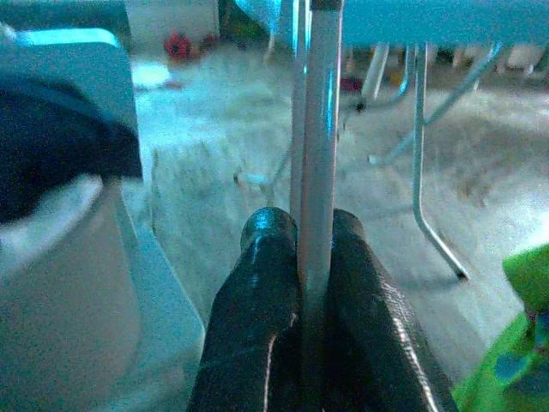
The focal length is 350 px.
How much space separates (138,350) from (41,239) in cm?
32.3

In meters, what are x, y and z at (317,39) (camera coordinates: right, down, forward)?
(0.008, -0.031, 0.065)

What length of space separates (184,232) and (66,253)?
0.780 m

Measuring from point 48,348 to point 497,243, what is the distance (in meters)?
1.227

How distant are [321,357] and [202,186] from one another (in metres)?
1.188

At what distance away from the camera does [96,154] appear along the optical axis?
1.065ft

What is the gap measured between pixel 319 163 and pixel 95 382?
18.83 inches

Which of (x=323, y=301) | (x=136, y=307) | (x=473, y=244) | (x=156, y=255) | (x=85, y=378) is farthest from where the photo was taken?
(x=473, y=244)

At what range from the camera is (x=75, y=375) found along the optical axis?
1.236ft

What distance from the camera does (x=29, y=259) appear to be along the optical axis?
0.253m

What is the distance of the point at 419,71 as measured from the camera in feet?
2.882

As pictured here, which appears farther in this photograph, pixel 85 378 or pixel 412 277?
pixel 412 277

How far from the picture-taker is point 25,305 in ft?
0.875

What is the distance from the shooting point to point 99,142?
326mm

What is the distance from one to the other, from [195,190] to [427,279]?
2.587 feet

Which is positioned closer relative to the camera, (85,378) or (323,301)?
(323,301)

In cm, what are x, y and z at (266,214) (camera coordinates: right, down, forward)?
(-0.3, 0.2, 9.0)

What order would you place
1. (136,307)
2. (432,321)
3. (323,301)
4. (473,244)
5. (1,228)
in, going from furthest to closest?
(473,244), (432,321), (136,307), (1,228), (323,301)

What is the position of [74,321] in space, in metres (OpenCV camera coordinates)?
(-0.194, 0.112, 0.333)

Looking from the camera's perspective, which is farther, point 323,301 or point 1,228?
point 1,228

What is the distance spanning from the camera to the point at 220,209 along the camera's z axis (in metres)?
1.146

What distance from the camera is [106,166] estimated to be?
334mm

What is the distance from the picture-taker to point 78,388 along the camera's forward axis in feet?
1.298
